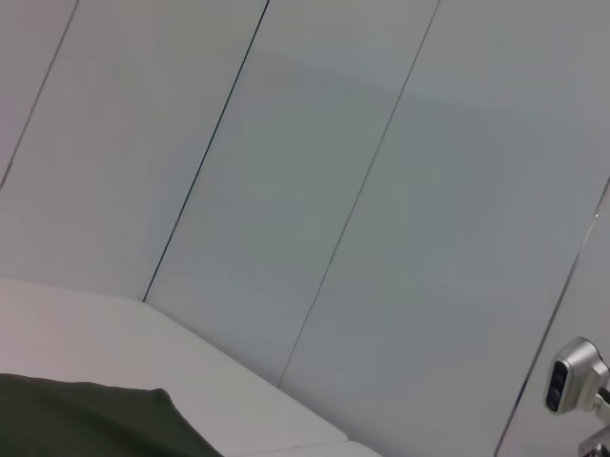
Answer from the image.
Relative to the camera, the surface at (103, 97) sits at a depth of 100.7 centimeters.
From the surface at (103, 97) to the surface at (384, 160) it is 50.1 centimeters.
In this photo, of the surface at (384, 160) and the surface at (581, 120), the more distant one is the surface at (384, 160).
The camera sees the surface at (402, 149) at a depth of 102.3 centimeters.
